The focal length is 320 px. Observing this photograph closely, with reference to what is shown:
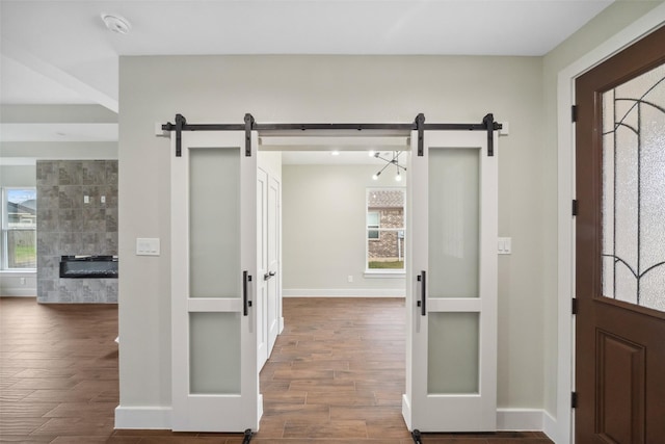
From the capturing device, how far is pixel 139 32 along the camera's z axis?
2037 mm

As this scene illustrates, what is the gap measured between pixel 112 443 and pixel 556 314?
123 inches

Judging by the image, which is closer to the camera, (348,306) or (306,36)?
(306,36)

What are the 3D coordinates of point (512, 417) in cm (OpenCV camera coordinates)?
(129, 140, 228)

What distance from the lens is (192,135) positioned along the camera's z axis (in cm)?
222

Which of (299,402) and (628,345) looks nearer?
(628,345)

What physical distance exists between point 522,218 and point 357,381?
6.60ft

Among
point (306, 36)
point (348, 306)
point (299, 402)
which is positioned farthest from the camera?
point (348, 306)

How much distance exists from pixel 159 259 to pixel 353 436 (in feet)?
6.06

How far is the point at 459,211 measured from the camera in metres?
2.27

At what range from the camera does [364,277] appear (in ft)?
21.4

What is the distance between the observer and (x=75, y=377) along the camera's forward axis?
309 cm

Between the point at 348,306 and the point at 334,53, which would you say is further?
the point at 348,306

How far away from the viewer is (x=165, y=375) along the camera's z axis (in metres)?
2.29

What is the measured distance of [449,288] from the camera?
2.29 m

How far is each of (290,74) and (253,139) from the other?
559mm

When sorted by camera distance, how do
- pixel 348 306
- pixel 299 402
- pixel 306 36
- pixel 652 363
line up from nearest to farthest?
pixel 652 363 → pixel 306 36 → pixel 299 402 → pixel 348 306

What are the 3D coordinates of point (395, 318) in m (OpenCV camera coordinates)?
(0.99, 1.52, 5.02)

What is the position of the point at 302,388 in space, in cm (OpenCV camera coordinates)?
(-26, 149, 286)

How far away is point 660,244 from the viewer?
5.10 ft

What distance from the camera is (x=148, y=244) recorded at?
229 cm

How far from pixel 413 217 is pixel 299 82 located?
4.15 feet

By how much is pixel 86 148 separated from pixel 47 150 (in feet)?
2.33
